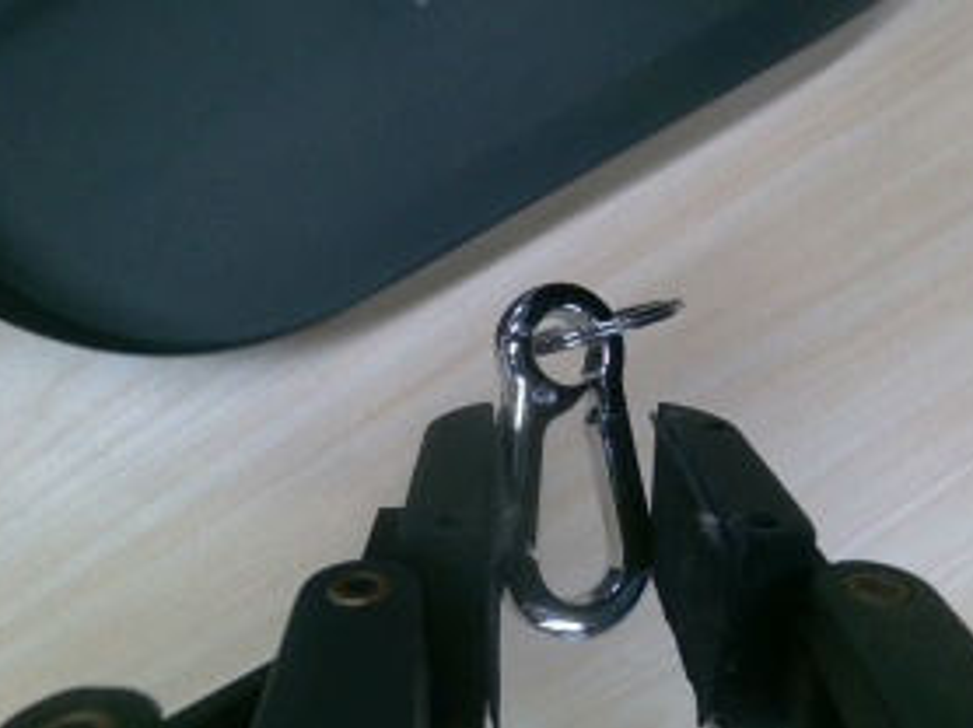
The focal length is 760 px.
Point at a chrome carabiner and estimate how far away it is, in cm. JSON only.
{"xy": [537, 397], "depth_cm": 10.7}
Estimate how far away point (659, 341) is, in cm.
21.2
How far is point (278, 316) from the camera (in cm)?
19.8
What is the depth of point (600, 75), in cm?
20.0
